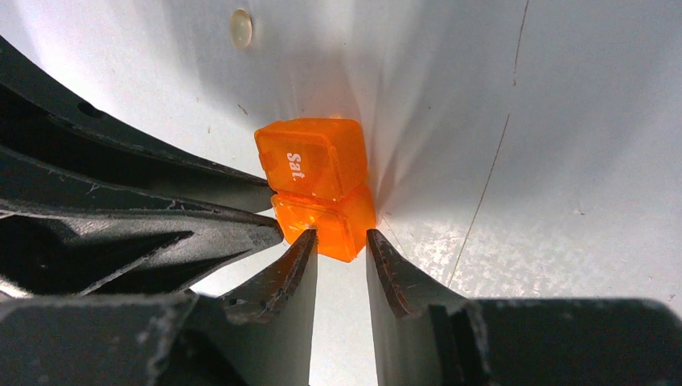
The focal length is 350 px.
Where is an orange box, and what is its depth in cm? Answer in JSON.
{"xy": [311, 148], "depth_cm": 12.3}
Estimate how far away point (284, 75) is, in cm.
14.6
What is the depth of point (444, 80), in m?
0.109
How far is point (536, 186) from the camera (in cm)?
10.9
